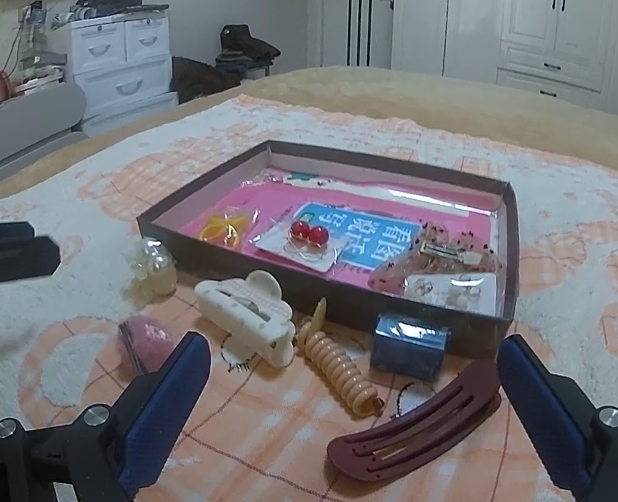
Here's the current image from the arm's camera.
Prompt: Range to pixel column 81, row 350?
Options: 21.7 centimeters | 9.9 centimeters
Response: 21.7 centimeters

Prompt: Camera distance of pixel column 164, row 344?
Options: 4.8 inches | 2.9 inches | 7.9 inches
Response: 7.9 inches

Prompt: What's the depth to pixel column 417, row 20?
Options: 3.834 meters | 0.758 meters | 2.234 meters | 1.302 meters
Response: 2.234 meters

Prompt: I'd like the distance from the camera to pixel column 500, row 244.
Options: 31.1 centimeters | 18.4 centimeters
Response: 31.1 centimeters

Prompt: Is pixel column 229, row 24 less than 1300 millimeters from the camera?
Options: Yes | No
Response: No

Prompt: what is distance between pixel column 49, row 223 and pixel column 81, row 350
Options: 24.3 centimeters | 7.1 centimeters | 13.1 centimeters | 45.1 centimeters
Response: 24.3 centimeters

